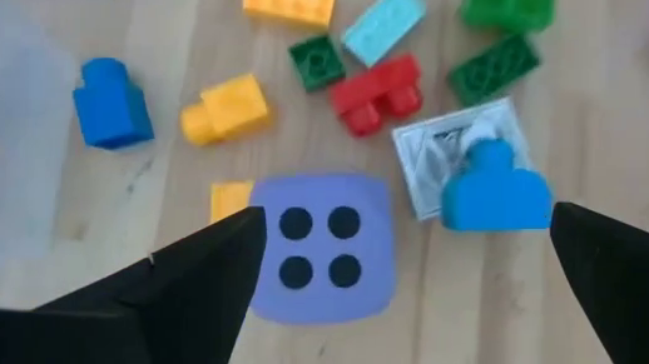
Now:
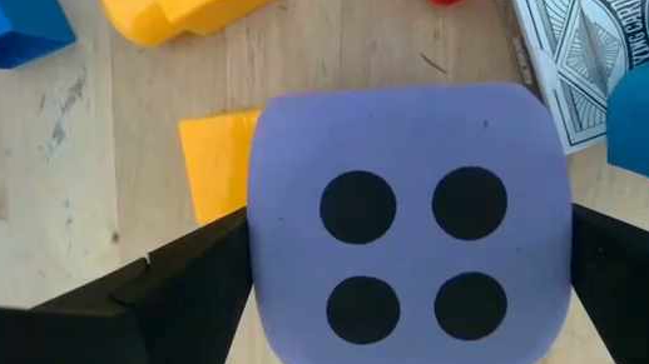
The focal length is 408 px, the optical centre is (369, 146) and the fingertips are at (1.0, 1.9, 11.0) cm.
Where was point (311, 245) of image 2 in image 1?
[273, 240]
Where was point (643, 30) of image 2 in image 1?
[457, 157]
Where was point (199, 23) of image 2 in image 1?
[230, 135]
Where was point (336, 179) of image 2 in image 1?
[287, 210]
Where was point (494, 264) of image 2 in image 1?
[355, 250]
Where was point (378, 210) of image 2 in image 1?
[304, 225]
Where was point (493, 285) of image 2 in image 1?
[354, 260]
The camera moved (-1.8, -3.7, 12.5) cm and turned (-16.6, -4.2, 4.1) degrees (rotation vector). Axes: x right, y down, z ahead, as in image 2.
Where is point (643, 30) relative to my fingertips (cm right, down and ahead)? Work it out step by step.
In image 1: (457, 157)
Lens distortion: small
Without the rotation = (457, 157) rotated by (16.6, 4.2, -4.1) degrees = (489, 27)
Disparity in x = 489 − 643 = -154 px
Pixels from centre = 489 − 369 = 120 px
Depth = (focal length × move right − pixels from centre × move ahead) ÷ disparity = (408 × (-1.8) − 120 × 12.5) ÷ (-154) = (-734.4 − 1500) ÷ (-154) = -2234.4 ÷ (-154) = 14.5 cm
Right of the camera ≈ 9.9 cm
Down from the camera ≈ -4.2 cm
Offset = (right, down, depth) − fingertips = (9.9, -4.2, 14.5) − (1.0, 1.9, 11.0) = (8.9, -6.1, 3.5) cm
Would the fingertips close on that exact spot? no
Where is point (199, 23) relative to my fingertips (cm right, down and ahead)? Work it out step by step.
In image 1: (230, 135)
Lens distortion: small
Without the rotation = (230, 135) rotated by (16.6, 4.2, -4.1) degrees = (252, 23)
Disparity in x = 252 − 199 = 53 px
Pixels from centre = 252 − 369 = -117 px
Depth = (focal length × move right − pixels from centre × move ahead) ÷ disparity = (408 × (-1.8) − (-117) × 12.5) ÷ 53 = (-734.4 − (-1462.5)) ÷ 53 = 728.1 ÷ 53 = 13.7 cm
Right of the camera = (x − centre x) × depth ÷ focal length = (199 − 369) × 13.7 ÷ 408 = -5.7 cm
Down from the camera = (y − centre y) × depth ÷ focal length = (23 − 146) × 13.7 ÷ 408 = -4.1 cm
Offset = (right, down, depth) − fingertips = (-5.7, -4.1, 13.7) − (1.0, 1.9, 11.0) = (-6.7, -6.0, 2.7) cm
Would the fingertips close on that exact spot? no
